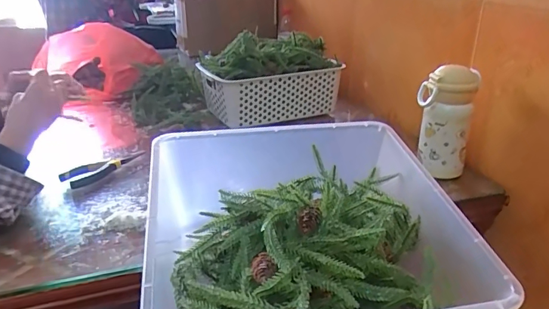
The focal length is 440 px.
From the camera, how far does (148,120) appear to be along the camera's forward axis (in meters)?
1.01

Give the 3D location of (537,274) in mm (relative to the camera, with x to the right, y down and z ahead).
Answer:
(413, 188, 699)

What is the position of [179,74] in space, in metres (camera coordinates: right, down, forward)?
(-0.257, -0.216, 1.198)

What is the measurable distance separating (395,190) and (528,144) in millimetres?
360

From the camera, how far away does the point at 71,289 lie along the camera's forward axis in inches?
20.93

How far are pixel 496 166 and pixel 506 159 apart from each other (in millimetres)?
21

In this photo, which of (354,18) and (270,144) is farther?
(354,18)

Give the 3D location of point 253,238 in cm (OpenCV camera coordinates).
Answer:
(-2.1, 8.5, 44.7)

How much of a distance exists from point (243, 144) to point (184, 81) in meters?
0.69

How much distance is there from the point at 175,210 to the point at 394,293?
306 millimetres

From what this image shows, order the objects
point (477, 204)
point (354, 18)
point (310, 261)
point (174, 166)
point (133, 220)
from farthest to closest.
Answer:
point (354, 18) → point (477, 204) → point (133, 220) → point (174, 166) → point (310, 261)

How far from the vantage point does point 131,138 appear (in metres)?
1.02

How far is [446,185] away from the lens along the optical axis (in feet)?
2.45

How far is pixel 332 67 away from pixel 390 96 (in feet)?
1.15

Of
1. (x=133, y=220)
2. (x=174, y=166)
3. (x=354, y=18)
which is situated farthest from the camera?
(x=354, y=18)

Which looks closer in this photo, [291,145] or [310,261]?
[310,261]

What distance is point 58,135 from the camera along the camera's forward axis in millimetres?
1039

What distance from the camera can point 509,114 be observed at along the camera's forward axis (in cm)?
76.0

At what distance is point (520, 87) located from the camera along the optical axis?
0.74 meters

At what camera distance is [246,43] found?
100.0 cm

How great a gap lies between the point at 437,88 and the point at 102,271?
0.55 m

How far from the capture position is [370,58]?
4.122 feet

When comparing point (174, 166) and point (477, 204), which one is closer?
point (174, 166)
